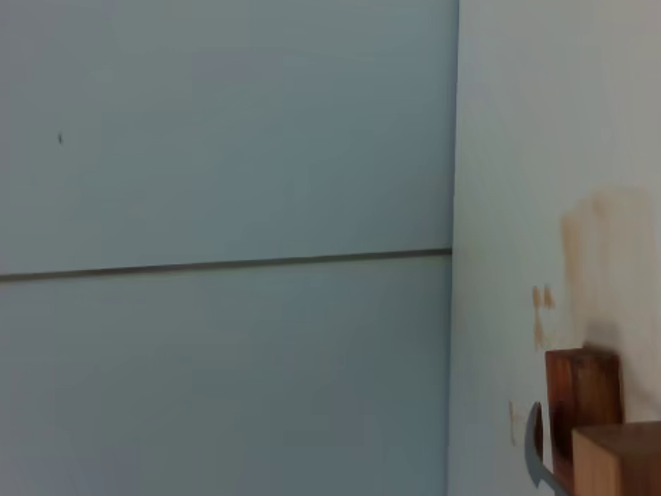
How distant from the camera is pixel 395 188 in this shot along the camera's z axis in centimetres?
50.3

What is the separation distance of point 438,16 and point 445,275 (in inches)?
6.08

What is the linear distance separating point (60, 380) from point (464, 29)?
297 mm

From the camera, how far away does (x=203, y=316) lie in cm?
49.9

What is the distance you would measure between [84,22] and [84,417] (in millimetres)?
217

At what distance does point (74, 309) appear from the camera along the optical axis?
0.484 meters

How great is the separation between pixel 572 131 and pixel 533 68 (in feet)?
0.170

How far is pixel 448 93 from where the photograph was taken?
49.8cm

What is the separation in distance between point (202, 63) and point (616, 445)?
31.7 cm

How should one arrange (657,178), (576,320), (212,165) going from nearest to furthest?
(657,178), (576,320), (212,165)

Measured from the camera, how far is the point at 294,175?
19.23 inches

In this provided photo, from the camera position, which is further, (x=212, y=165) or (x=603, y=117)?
(x=212, y=165)

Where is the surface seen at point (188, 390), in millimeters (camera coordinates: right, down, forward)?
(-82, 83, 509)

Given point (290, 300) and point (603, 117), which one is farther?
point (290, 300)

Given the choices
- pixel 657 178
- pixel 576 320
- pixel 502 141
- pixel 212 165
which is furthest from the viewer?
pixel 212 165

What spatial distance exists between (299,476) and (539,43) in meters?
0.314

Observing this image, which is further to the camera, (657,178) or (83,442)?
(83,442)

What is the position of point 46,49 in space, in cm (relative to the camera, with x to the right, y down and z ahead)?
(-14.4, -10.1, 44.9)

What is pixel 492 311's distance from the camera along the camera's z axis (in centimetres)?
44.1

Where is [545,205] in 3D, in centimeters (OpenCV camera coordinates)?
(8.8, -1.8, 34.9)

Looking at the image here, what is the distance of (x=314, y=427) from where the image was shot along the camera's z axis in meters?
0.533

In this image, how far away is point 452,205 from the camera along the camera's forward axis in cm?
51.7

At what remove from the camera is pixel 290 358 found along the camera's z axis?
51.8 centimetres
